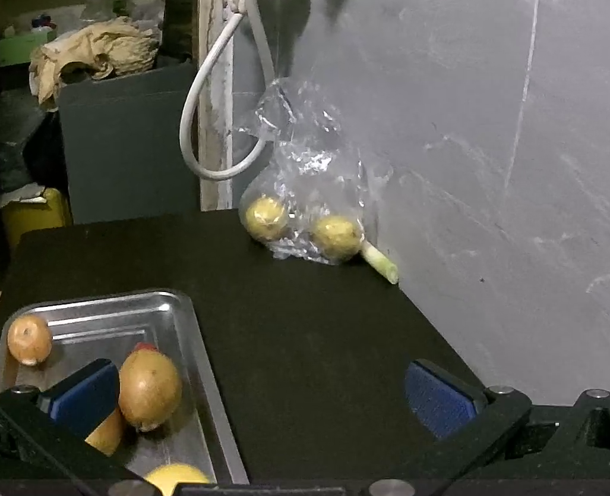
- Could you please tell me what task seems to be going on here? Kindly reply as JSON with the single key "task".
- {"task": "sorting or moving produce, perhaps between the metal tray and the table"}
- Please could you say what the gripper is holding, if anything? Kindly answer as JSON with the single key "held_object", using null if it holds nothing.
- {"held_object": null}
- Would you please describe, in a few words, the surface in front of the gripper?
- A dark tabletop beside a grey wall
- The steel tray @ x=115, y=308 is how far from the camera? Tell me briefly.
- 44.7 cm.
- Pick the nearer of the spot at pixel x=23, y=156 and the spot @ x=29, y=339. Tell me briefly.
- The spot @ x=29, y=339 is nearer the lens.
